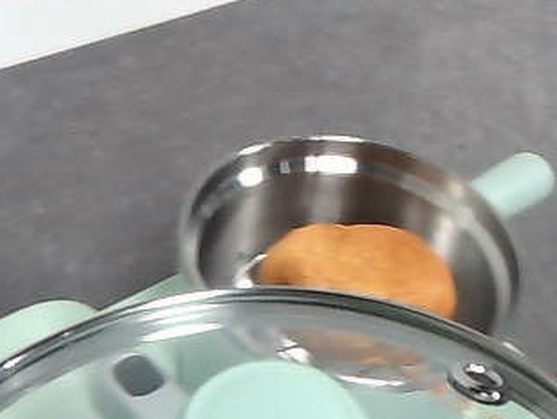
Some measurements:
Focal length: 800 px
- depth from camera for the potato at [361, 264]
- Somewhere near 0.369 metres.
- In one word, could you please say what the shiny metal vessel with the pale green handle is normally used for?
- Cooking
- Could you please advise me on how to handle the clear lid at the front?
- Gently, as glass can break
- What's the distance to the surface at [554, 292] from the camera position?
- The depth is 0.563 metres.
- Depth check: is the surface at [451, 373] in front of the surface at [175, 195] from the camera's point of view?
- yes
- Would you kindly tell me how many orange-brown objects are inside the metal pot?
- Just one
